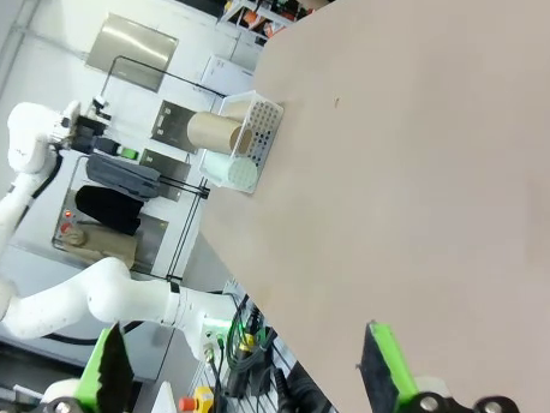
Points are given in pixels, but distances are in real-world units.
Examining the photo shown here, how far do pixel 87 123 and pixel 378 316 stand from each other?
0.817 meters

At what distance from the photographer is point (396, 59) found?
55.7cm

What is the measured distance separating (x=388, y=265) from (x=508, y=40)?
26.7 centimetres

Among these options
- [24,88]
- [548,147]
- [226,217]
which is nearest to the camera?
[548,147]

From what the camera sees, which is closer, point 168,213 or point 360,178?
point 360,178

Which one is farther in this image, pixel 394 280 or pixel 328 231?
pixel 328 231

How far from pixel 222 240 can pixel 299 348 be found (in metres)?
0.478

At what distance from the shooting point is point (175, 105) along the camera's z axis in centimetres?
421.2

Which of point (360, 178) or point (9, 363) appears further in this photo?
point (9, 363)

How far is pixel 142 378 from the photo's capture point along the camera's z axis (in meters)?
4.345

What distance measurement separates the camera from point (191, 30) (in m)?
4.164

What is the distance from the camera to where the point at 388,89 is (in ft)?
1.819

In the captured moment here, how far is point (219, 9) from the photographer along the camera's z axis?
4.214m

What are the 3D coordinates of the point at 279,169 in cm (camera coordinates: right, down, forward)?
(0.8, -6.9, 82.3)

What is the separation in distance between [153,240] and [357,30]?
4.003m

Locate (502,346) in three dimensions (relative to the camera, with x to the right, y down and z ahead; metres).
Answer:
(0.176, 0.106, 0.293)

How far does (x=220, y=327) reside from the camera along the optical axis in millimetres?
1070

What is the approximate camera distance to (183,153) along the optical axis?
14.078ft

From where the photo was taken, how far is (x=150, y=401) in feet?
14.247

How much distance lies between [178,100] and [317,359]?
4.038 m

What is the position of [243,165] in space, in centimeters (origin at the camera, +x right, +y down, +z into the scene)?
(-6.3, -8.3, 86.9)

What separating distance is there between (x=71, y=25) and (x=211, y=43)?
146.0 centimetres

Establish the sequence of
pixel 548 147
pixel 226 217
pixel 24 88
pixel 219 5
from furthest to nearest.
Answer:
pixel 219 5
pixel 24 88
pixel 226 217
pixel 548 147
